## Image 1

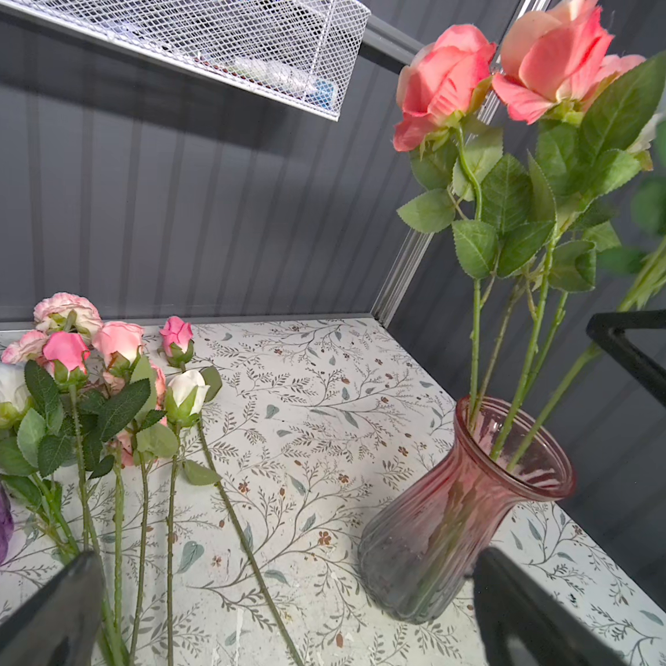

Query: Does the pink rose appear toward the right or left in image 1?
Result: right
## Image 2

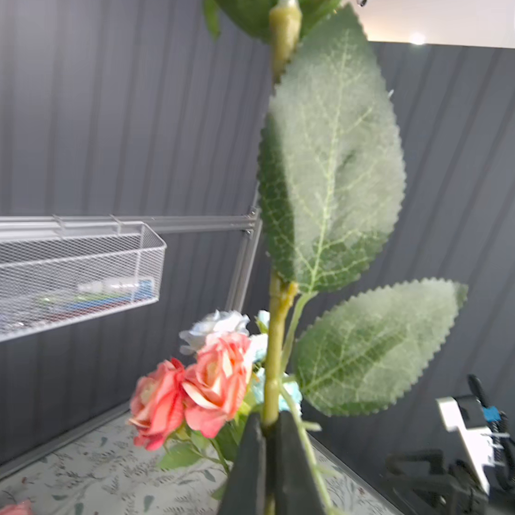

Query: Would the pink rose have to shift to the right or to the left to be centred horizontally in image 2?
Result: right
